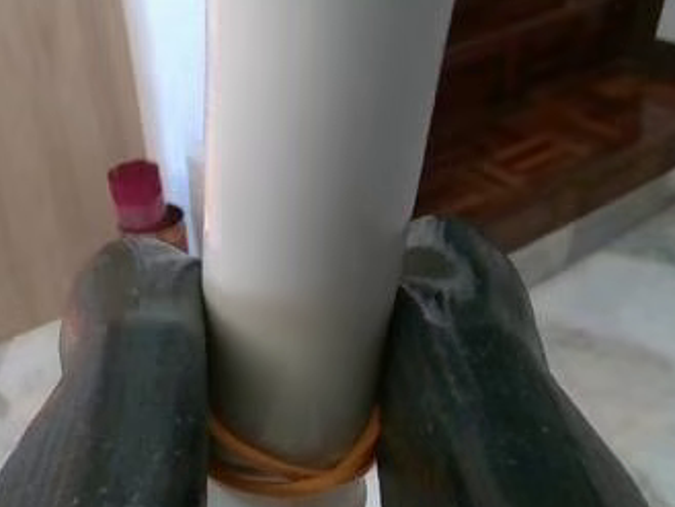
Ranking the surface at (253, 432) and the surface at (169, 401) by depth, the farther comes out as the surface at (253, 432).
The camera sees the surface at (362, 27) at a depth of 2.6in.
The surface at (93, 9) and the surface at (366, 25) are 47.8in apart.
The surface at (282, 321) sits 3.1in from the camera.
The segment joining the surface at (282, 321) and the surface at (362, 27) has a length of 1.1in.
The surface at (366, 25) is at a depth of 2.6in.
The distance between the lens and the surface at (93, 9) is 46.3in.
